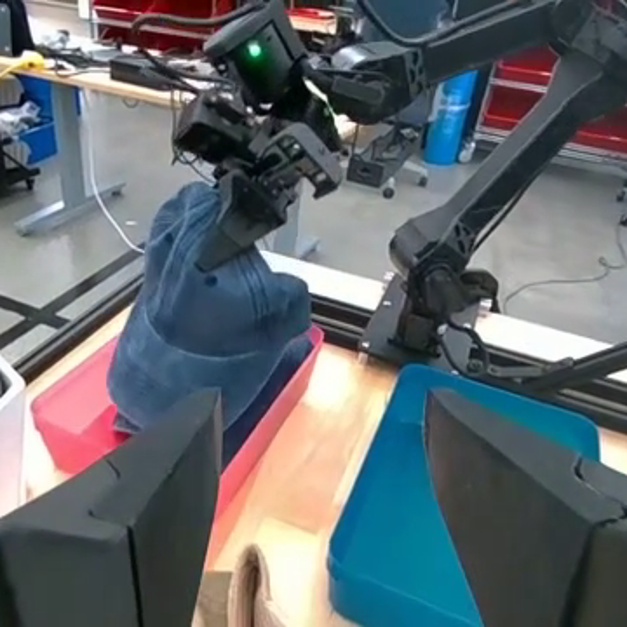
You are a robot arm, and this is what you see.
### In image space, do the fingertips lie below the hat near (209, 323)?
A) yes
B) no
A

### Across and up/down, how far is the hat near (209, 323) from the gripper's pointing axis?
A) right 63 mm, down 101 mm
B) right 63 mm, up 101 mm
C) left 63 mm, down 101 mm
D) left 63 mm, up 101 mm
C

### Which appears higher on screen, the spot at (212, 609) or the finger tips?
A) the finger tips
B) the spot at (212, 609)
A

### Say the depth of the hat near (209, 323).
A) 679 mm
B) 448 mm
B

